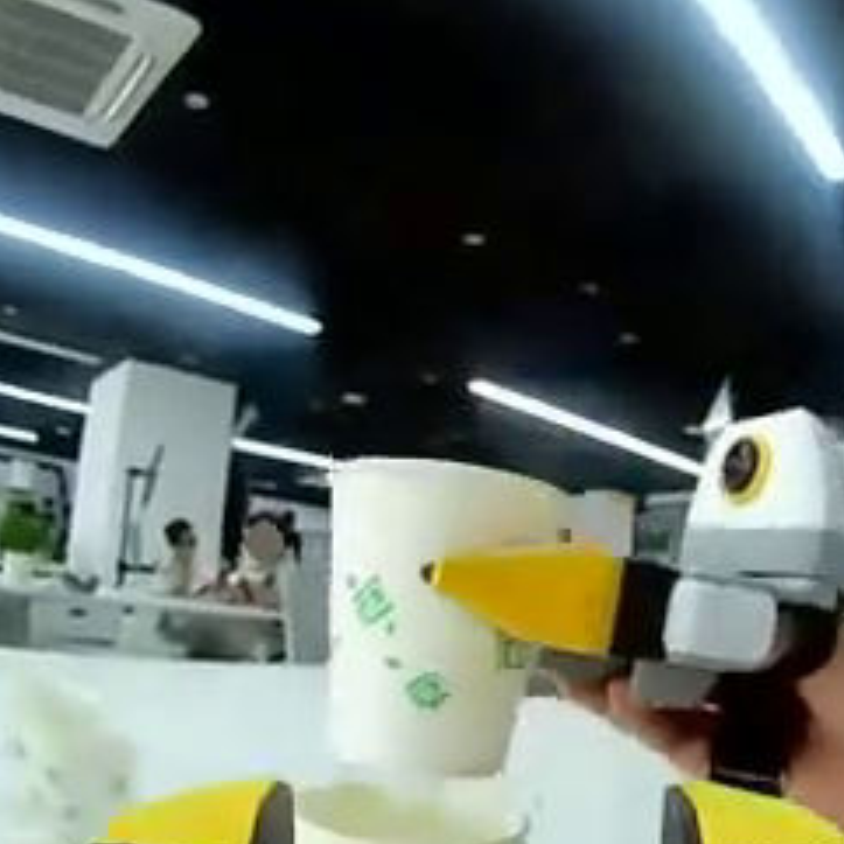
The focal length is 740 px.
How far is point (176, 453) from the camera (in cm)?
497.5
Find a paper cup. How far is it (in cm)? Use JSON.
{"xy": [425, 688], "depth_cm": 19.6}
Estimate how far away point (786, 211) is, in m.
3.00
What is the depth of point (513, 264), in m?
3.68
